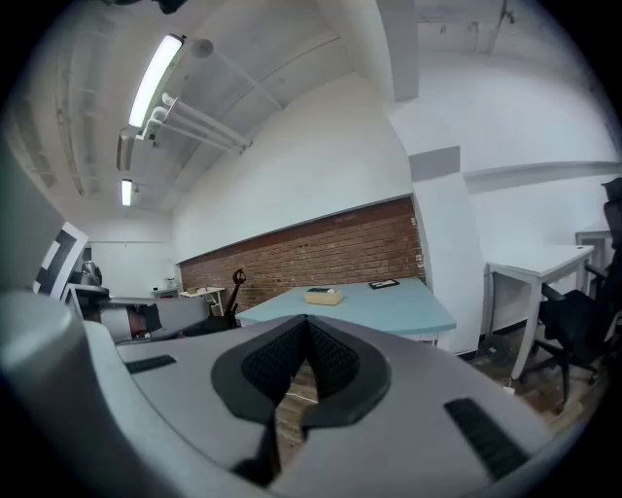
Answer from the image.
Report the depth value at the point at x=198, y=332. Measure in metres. 1.19 m
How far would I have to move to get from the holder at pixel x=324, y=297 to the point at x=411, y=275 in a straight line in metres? 0.82 m
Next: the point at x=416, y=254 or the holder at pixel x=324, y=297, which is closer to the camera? the holder at pixel x=324, y=297
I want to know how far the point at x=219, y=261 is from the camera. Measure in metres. 2.41 m
